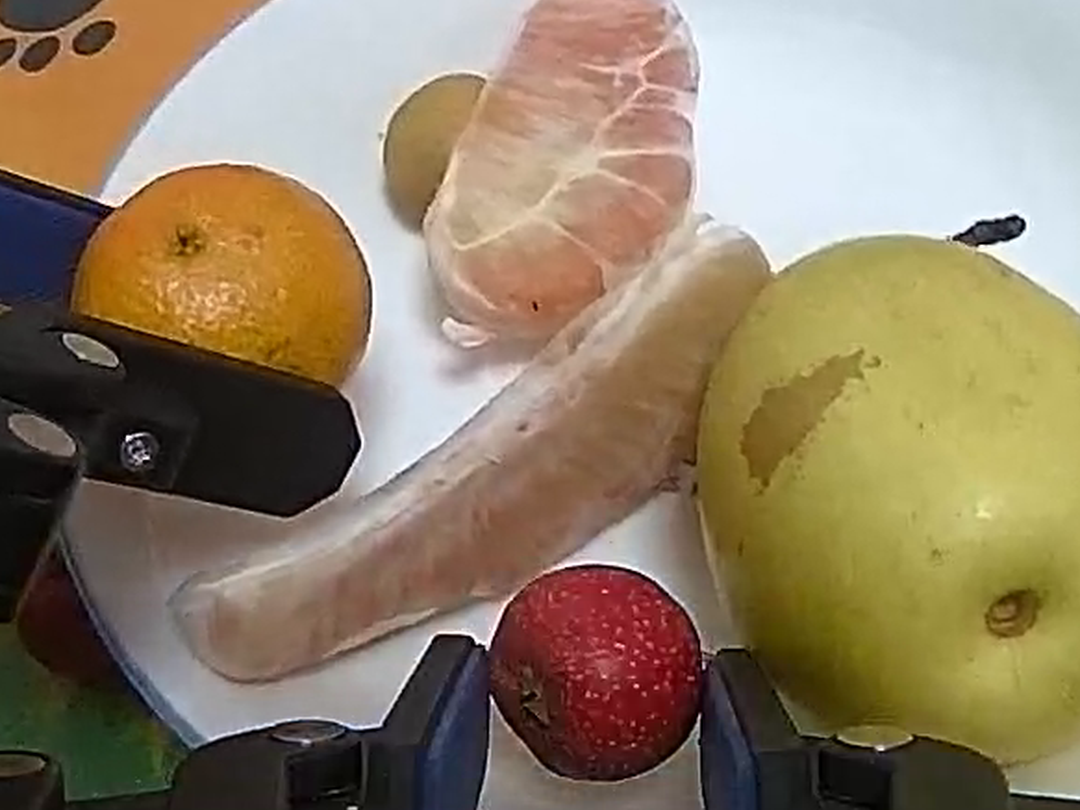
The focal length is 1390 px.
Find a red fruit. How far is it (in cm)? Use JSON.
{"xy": [593, 673], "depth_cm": 14.1}
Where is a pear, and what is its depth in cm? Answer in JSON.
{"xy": [930, 468], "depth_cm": 14.5}
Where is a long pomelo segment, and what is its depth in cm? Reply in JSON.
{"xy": [477, 490], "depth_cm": 18.0}
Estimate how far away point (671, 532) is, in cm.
21.1
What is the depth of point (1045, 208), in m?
0.234
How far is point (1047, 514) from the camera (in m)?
0.141
